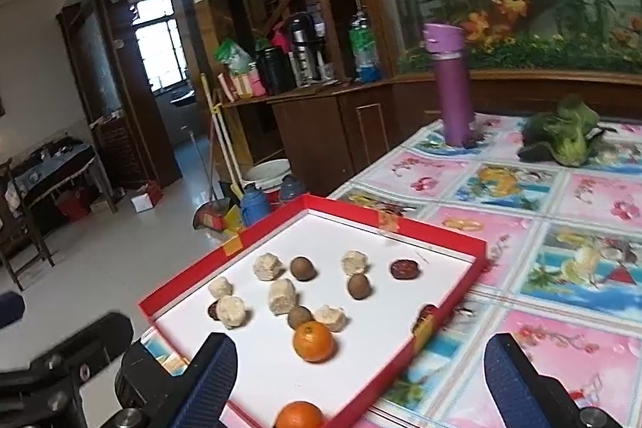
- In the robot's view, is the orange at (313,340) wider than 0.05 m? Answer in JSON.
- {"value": false}
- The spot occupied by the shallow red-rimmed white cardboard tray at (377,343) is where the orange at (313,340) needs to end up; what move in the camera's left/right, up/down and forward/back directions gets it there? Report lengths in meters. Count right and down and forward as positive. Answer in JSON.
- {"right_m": 0.049, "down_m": 0.007, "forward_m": 0.019}
